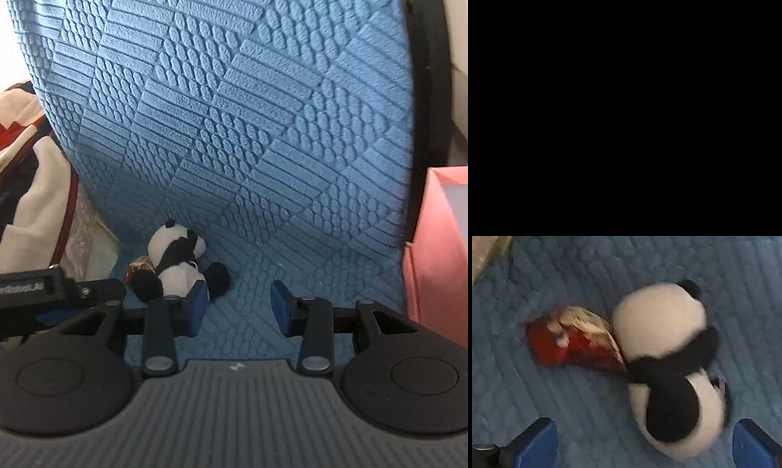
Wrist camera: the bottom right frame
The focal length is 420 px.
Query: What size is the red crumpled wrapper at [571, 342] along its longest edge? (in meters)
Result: 0.055
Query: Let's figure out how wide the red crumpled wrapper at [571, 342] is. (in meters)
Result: 0.035
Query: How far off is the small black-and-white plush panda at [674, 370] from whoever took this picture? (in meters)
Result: 0.224
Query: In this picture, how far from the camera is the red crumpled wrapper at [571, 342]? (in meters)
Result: 0.237
